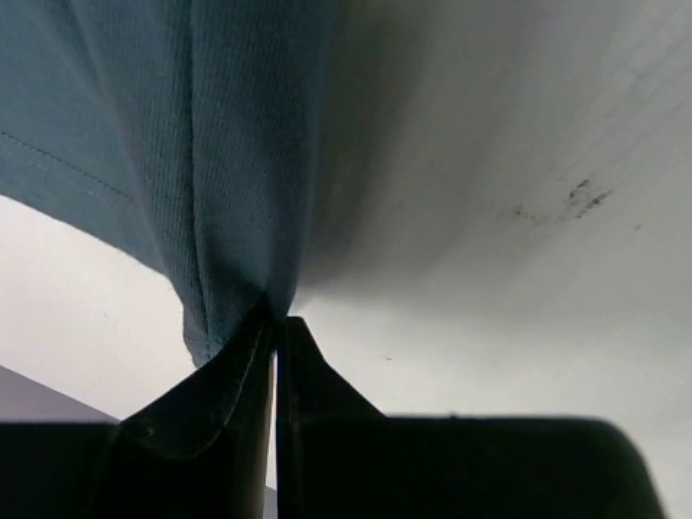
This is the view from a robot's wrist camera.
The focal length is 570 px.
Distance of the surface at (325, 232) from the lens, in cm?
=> Looks like 13.5 cm.
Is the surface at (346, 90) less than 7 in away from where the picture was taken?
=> yes
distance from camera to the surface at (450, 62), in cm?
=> Maybe 9.3 cm.
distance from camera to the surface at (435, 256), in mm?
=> About 131 mm from the camera.
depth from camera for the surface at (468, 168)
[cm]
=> I'd estimate 10.9 cm.
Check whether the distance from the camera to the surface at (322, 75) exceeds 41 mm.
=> yes
